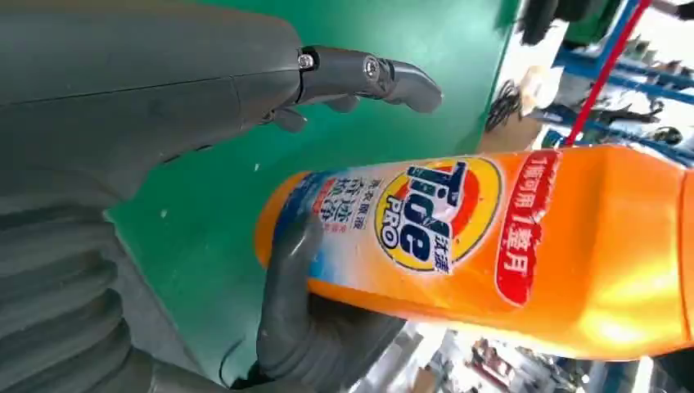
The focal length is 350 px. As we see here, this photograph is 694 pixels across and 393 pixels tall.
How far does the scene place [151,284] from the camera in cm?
31.7

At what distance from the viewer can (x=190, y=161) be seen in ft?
0.959

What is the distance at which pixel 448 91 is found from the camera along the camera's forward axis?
2.035ft

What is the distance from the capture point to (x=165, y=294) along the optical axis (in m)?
0.335

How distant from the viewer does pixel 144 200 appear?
0.276 metres

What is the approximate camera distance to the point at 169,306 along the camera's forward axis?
34.5 centimetres

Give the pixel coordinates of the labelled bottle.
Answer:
(508,245)

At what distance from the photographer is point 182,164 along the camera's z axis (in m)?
0.289

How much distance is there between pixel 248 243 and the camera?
0.393 m
